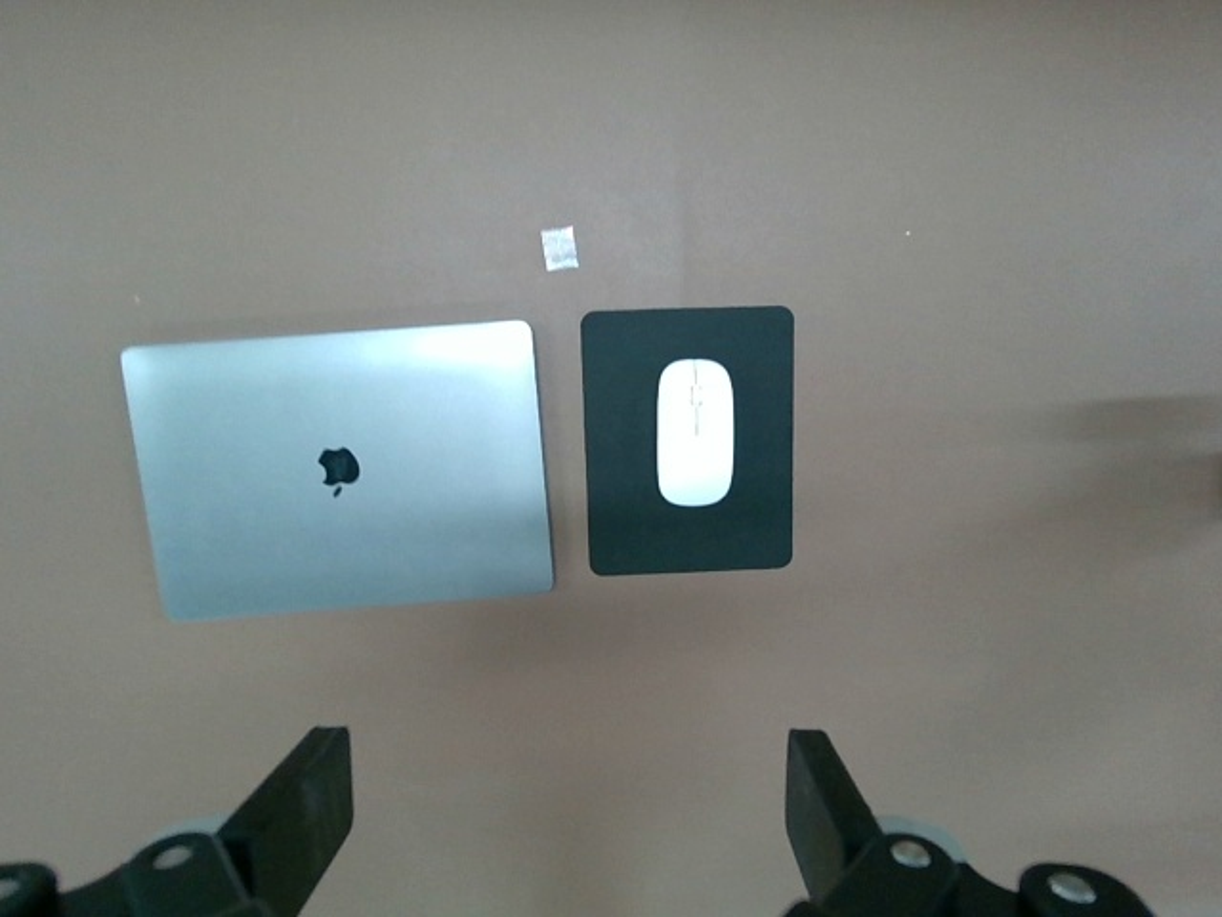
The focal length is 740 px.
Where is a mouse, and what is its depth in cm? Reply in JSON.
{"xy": [694, 386], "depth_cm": 56.8}
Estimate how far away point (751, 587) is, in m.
0.600
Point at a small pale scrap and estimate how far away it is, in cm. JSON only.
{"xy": [558, 239], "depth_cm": 54.8}
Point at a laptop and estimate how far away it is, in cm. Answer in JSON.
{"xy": [346, 469], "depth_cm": 55.8}
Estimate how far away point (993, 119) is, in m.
0.549
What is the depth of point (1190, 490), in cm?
60.3
